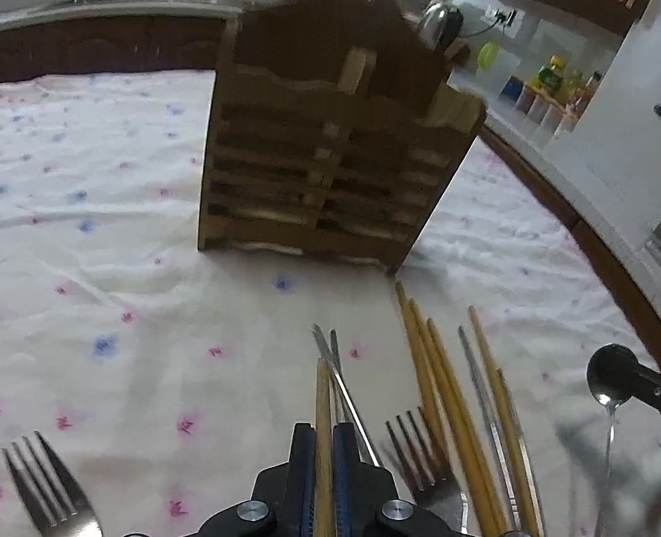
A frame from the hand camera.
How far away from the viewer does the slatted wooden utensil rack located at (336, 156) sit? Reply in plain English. The camera's distance to the slatted wooden utensil rack located at (336, 156) comes out to 22.8 centimeters.
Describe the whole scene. A table in a kitchen is covered with a white cloth dotted with small pink and blue marks, and various eating utensils are spread across it near a brown wooden holder. A black gripper reaches in from the bottom with a wooden stick between its fingers. Bottles and jars stand on a counter in the background.
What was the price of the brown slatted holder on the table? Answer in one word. Unknown
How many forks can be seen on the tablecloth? Two forks.
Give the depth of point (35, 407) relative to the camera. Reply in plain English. From the viewpoint of this photo, point (35, 407) is 14.4 centimeters away.
